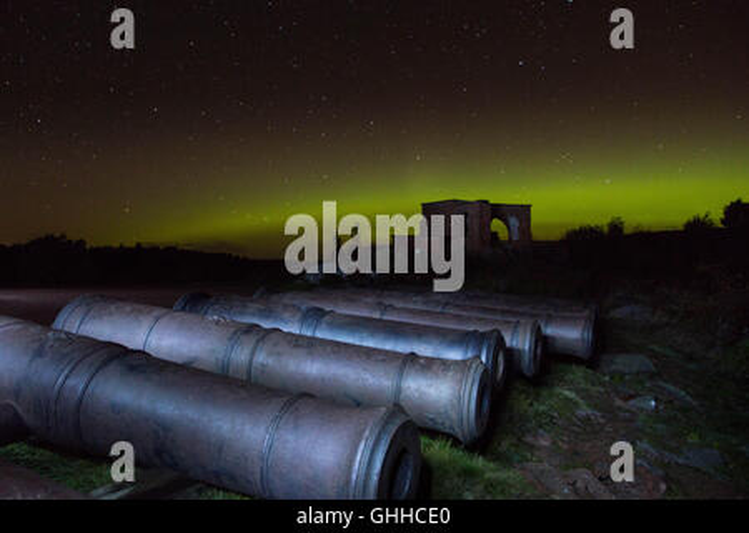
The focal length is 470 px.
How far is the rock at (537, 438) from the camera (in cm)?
519.1
